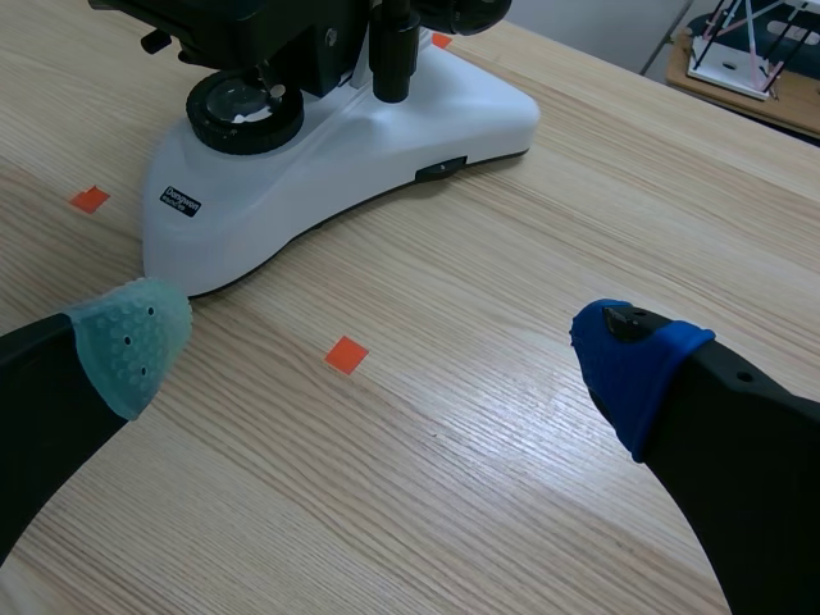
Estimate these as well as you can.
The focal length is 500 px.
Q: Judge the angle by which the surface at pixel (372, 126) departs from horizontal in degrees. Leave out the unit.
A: 30
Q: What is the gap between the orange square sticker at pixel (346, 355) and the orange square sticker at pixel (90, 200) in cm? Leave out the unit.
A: 19.7
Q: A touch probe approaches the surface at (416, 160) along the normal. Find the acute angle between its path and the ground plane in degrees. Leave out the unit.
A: 4
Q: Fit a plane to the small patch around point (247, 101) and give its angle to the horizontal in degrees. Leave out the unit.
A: 3
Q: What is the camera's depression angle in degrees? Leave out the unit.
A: 60
